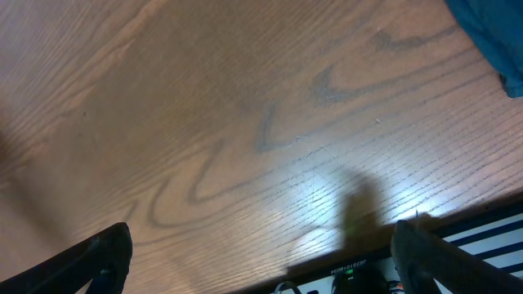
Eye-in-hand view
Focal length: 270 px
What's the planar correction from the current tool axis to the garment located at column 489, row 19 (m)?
Right 0.189m, then up 0.076m
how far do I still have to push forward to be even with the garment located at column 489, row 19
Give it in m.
0.171m
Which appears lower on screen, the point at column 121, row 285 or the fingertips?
The point at column 121, row 285
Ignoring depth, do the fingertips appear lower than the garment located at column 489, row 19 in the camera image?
Yes
